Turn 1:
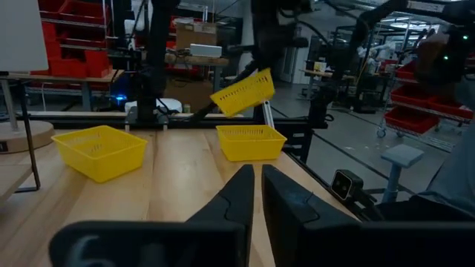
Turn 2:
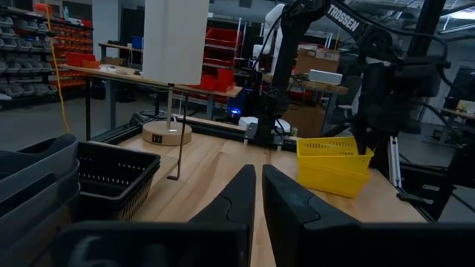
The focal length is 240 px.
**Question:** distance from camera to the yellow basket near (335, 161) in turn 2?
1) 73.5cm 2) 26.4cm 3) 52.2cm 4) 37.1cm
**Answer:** 3)

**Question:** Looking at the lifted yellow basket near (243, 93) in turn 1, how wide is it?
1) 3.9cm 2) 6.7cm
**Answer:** 2)

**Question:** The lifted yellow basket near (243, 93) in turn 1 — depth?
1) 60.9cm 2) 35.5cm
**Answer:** 1)

